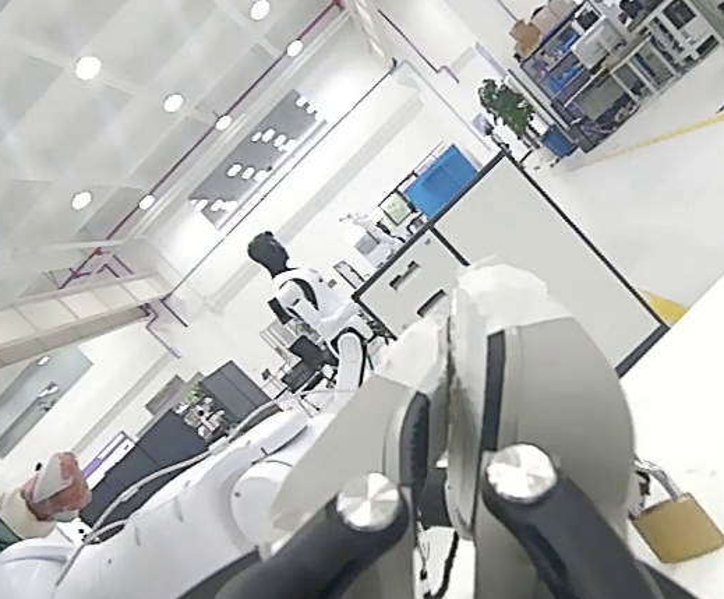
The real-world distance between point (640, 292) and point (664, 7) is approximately 421.3 cm.
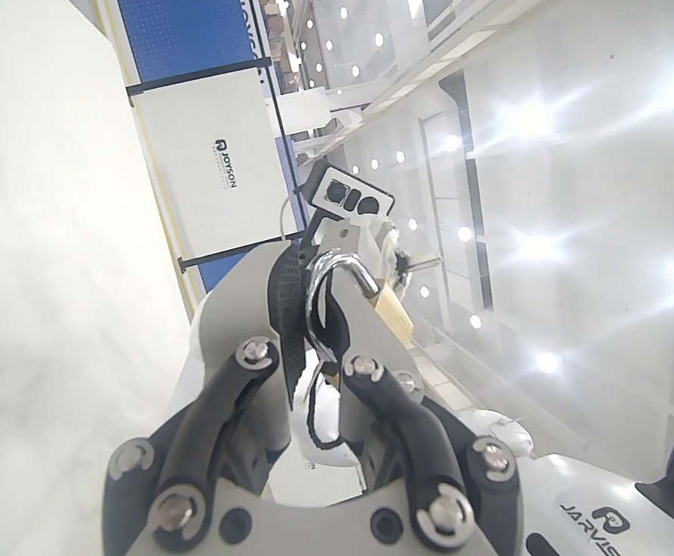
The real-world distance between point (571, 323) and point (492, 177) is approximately 258.9 cm.
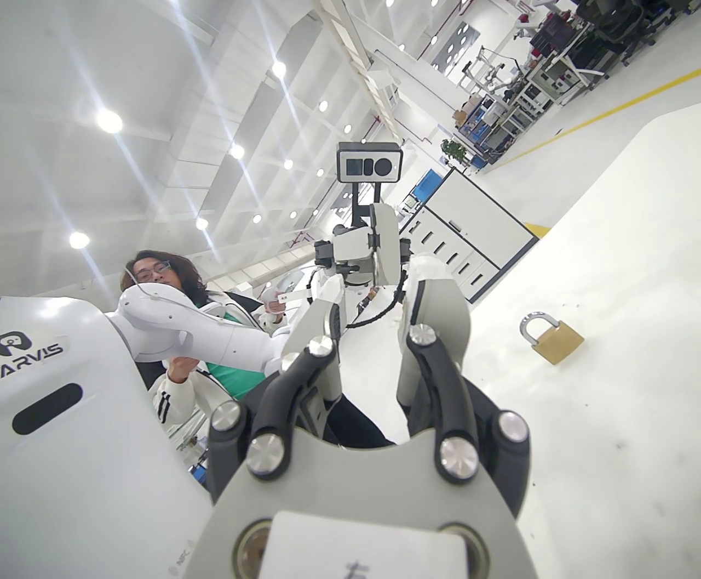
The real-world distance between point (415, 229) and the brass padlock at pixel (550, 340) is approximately 227.8 cm.
